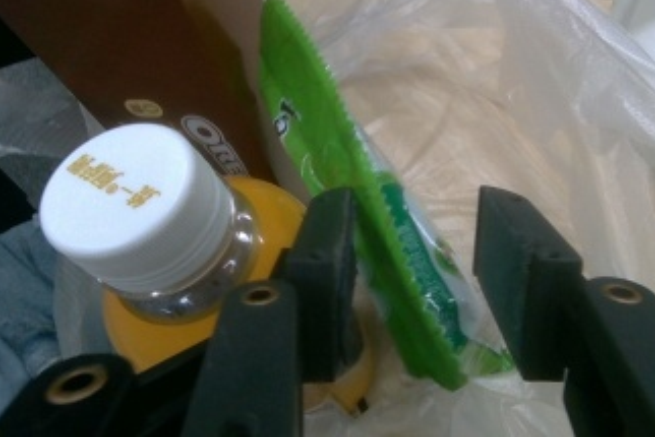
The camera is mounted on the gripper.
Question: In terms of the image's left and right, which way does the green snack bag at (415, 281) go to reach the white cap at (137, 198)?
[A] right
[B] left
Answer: B

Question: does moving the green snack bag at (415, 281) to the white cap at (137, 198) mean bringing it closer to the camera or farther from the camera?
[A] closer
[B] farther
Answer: A

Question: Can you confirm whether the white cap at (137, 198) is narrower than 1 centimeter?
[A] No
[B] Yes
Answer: A

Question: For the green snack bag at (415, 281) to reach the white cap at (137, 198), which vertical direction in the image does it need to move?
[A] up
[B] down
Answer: A

